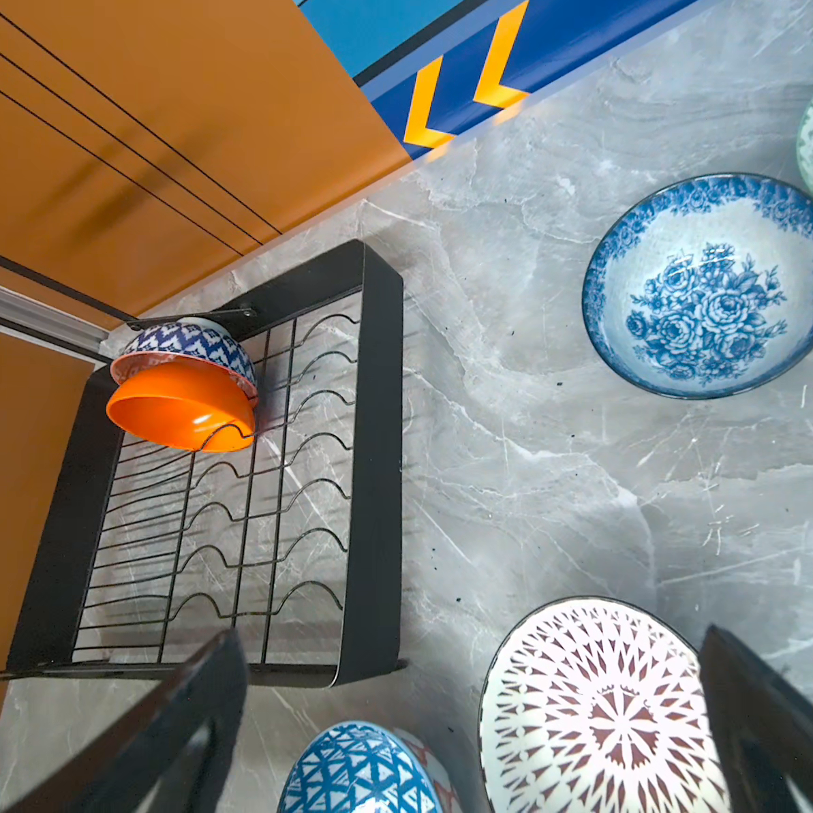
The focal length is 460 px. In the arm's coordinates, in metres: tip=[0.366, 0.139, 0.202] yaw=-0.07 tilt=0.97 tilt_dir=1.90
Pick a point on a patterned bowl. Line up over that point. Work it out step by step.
Patterned bowl: pixel (366, 769)
Spot straight below the gripper: (620, 620)
Gap right in the image ≈ -0.146 m
Gap up in the image ≈ -0.071 m
Image right, in the arm's axes = (cos(yaw), sin(yaw)) = (cos(-0.07), sin(-0.07)) = (0.998, -0.070)
Image up, in the arm's axes = (-sin(yaw), cos(yaw)) = (0.070, 0.998)
Move = gap right × image right + gap up × image up = -0.146 × (0.998, -0.070) + (-0.071) × (0.070, 0.998) = (-0.151, -0.061) m
Target = tip + move = (0.366, 0.139) + (-0.151, -0.061) = (0.215, 0.078) m
Distance to move = √((-0.151)² + (-0.061)²) = 0.163 m
Lined up before the move (within 0.02 m)? 0.163 ≥ 0.02, so no
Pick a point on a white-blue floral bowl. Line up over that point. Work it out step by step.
White-blue floral bowl: pixel (715, 272)
Spot straight below the gripper: (620, 620)
Gap right in the image ≈ 0.071 m
Gap up in the image ≈ 0.175 m
Image right, in the arm's axes = (cos(yaw), sin(yaw)) = (cos(-0.07), sin(-0.07)) = (0.998, -0.070)
Image up, in the arm's axes = (-sin(yaw), cos(yaw)) = (0.070, 0.998)
Move = gap right × image right + gap up × image up = 0.071 × (0.998, -0.070) + 0.175 × (0.070, 0.998) = (0.083, 0.170) m
Target = tip + move = (0.366, 0.139) + (0.083, 0.170) = (0.449, 0.309) m
Distance to move = √(0.083² + 0.170²) = 0.189 m
Lined up before the move (within 0.02 m)? 0.189 ≥ 0.02, so no
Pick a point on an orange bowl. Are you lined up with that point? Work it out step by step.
Orange bowl: pixel (207, 405)
Spot straight below the gripper: (620, 620)
Gap right in the image ≈ -0.309 m
Gap up in the image ≈ 0.147 m
Image right, in the arm's axes = (cos(yaw), sin(yaw)) = (cos(-0.07), sin(-0.07)) = (0.998, -0.070)
Image up, in the arm's axes = (-sin(yaw), cos(yaw)) = (0.070, 0.998)
Move = gap right × image right + gap up × image up = -0.309 × (0.998, -0.070) + 0.147 × (0.070, 0.998) = (-0.298, 0.168) m
Target = tip + move = (0.366, 0.139) + (-0.298, 0.168) = (0.068, 0.307) m
Distance to move = √((-0.298)² + 0.168²) = 0.342 m
Lined up (within 0.02 m)? 0.342 ≥ 0.02, so no
